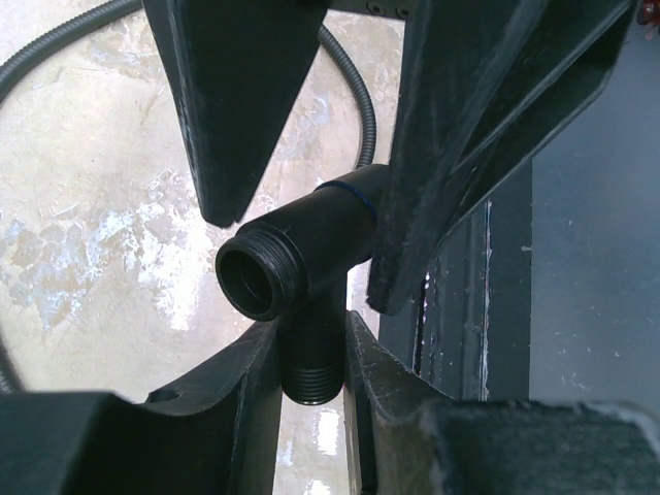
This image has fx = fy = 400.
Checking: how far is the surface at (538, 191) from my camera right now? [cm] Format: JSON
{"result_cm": 42.2}
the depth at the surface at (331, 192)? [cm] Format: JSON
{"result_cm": 10.8}
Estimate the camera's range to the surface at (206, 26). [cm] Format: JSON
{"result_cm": 9.0}
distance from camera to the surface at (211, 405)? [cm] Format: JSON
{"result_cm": 6.3}
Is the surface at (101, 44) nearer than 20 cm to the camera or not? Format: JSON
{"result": false}
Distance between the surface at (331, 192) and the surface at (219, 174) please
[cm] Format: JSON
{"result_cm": 3.2}
